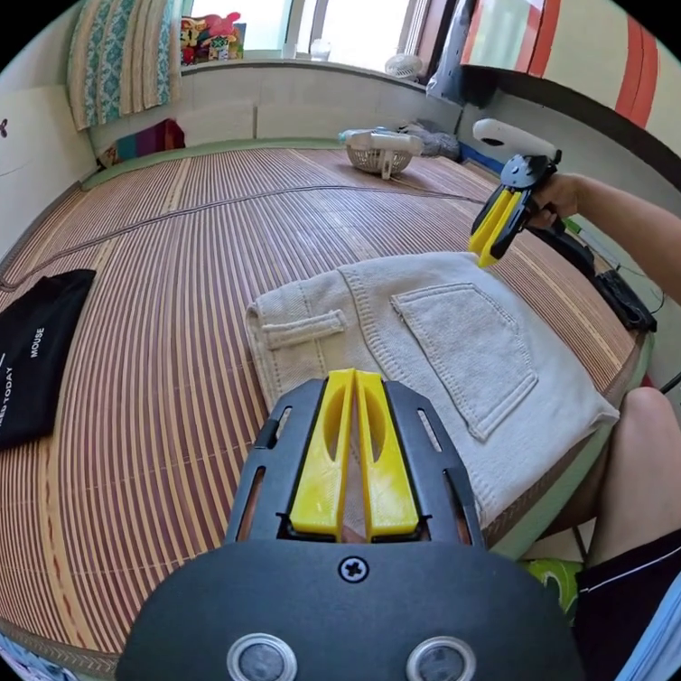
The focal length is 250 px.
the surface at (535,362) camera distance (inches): 12.1
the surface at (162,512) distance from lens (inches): 7.1
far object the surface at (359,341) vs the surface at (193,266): surface at (193,266)
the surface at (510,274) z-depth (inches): 22.6
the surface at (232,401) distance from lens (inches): 10.7
